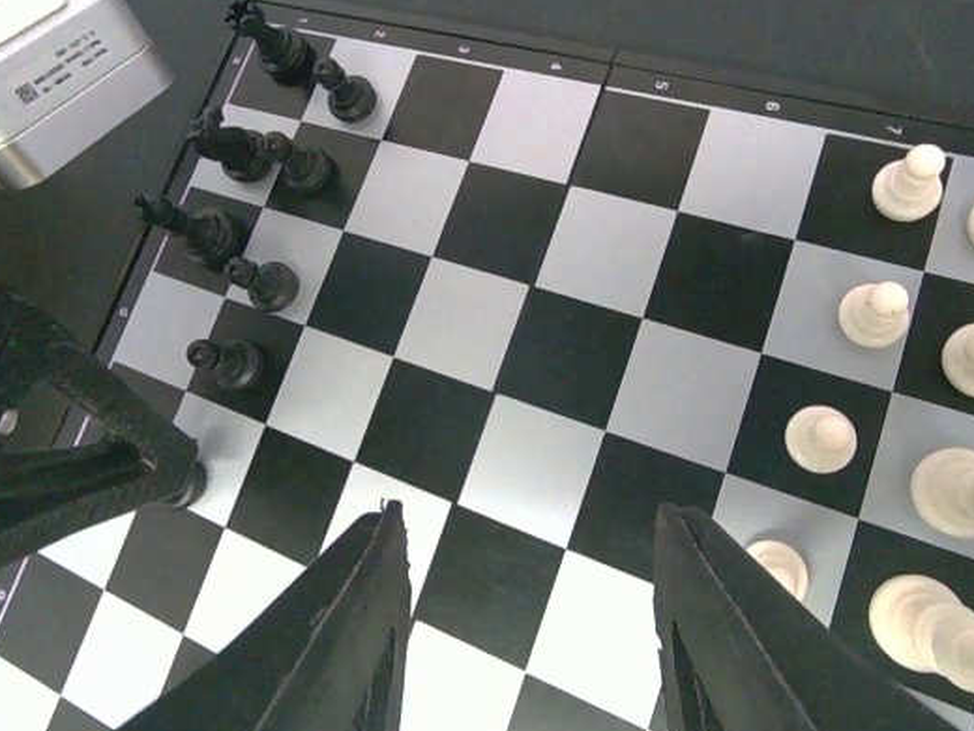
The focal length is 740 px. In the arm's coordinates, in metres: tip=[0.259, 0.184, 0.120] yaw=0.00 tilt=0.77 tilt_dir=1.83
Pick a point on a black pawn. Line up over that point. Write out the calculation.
Black pawn: pixel (274, 285)
Spot straight below the gripper: (619, 532)
Gap right in the picture ≈ -0.099 m
Gap up in the picture ≈ 0.069 m
Picture right, in the arm's axes = (cos(yaw), sin(yaw)) = (cos(0.00), sin(0.00)) = (1.000, 0.000)
Picture up, in the arm's axes = (-sin(yaw), cos(yaw)) = (0.000, 1.000)
Move = gap right * picture right + gap up * picture up = -0.099 * (1.000, 0.000) + 0.069 * (0.000, 1.000) = (-0.099, 0.069) m
Target = tip + move = (0.259, 0.184) + (-0.099, 0.069) = (0.160, 0.253) m
Distance to move = sqrt((-0.099)^2 + 0.069^2) = 0.121 m
Lined up before moving (within 0.02 m)? 0.121 >= 0.02, so no
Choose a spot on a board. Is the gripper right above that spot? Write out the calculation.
Board: pixel (577, 261)
Spot straight below the gripper: (619, 532)
Gap right in the picture ≈ -0.009 m
Gap up in the picture ≈ 0.072 m
Picture right, in the arm's axes = (cos(yaw), sin(yaw)) = (cos(0.00), sin(0.00)) = (1.000, 0.000)
Picture up, in the arm's axes = (-sin(yaw), cos(yaw)) = (0.000, 1.000)
Move = gap right * picture right + gap up * picture up = -0.009 * (1.000, 0.000) + 0.072 * (0.000, 1.000) = (-0.009, 0.072) m
Target = tip + move = (0.259, 0.184) + (-0.009, 0.072) = (0.250, 0.256) m
Distance to move = sqrt((-0.009)^2 + 0.072^2) = 0.073 m
Lined up (within 0.02 m)? 0.073 >= 0.02, so no
